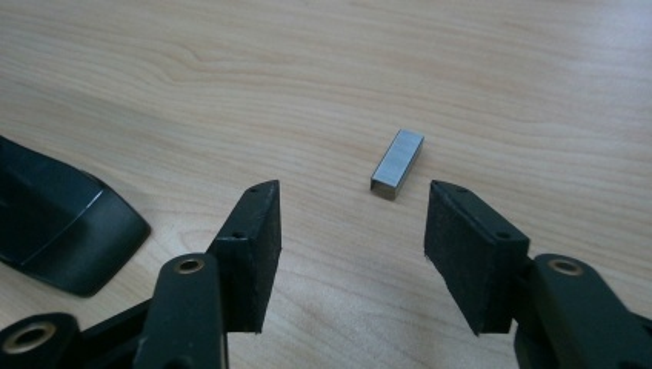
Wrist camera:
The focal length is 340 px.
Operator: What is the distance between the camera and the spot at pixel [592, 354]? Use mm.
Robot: about 46 mm
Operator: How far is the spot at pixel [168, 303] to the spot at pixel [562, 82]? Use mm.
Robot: about 226 mm
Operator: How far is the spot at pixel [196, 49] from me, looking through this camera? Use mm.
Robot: about 249 mm
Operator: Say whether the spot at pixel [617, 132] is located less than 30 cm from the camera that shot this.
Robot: yes
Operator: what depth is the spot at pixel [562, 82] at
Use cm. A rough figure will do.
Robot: about 19 cm
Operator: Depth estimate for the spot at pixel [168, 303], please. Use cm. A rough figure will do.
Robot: about 6 cm
